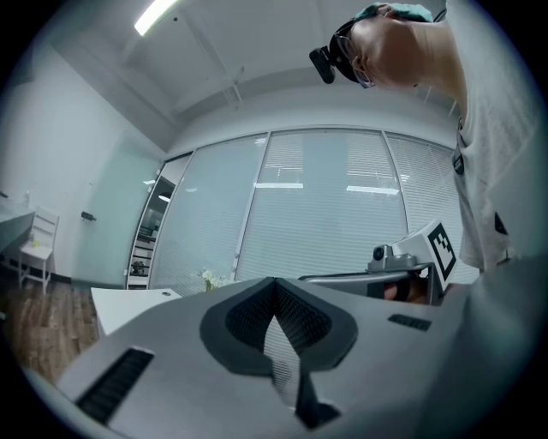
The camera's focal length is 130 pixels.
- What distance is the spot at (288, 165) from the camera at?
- The camera is 99.3 cm from the spot at (288, 165).
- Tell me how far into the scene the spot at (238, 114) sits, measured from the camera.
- It's 155.3 cm away.
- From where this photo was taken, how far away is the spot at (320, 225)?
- 77.2 cm, roughly.
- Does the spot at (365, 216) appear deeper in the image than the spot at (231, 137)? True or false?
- False
